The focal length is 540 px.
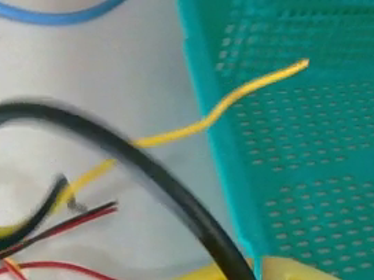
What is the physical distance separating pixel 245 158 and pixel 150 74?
107mm

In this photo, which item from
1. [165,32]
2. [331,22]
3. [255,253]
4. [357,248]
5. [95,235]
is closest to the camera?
[255,253]

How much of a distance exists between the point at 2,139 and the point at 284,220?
21.7 centimetres

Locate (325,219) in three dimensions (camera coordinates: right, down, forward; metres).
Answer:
(0.110, 0.063, 0.426)

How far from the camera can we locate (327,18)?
44.6cm

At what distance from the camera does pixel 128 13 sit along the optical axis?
0.487 m

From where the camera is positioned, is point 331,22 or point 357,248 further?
point 331,22

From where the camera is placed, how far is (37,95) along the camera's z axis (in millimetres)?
431

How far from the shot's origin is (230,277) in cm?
7.5

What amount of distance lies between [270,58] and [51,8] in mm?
193

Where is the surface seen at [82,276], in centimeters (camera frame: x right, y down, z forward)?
(-6.8, 8.9, 37.5)

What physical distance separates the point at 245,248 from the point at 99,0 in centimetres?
28.6

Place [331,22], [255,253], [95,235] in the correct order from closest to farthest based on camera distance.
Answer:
[255,253] → [95,235] → [331,22]

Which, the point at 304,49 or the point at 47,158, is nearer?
the point at 47,158

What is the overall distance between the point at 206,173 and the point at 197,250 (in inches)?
2.43

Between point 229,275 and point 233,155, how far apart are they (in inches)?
9.59

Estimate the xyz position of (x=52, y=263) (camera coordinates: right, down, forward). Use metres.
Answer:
(-0.086, 0.080, 0.373)

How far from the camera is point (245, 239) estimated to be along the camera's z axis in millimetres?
296

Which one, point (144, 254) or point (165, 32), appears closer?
point (144, 254)

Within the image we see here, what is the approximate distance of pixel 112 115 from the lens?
0.435 metres

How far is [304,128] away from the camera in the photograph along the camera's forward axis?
463 mm

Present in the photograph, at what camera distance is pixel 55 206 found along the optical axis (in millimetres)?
388

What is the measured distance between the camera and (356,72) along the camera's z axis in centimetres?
50.2
